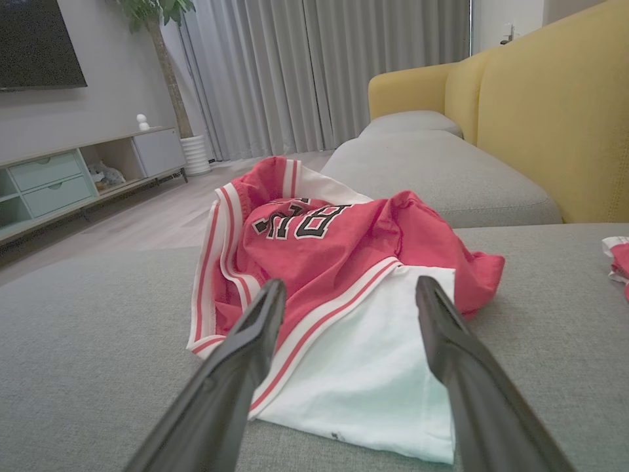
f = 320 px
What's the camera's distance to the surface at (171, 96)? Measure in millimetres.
3295 mm, roughly.

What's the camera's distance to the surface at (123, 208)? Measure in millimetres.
2594 mm, roughly.

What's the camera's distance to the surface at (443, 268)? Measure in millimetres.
212 mm, roughly.

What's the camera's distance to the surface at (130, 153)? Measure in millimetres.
2649 mm, roughly.

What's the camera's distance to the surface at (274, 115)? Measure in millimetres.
3829 mm, roughly.

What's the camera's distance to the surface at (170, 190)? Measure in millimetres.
2956 mm, roughly.

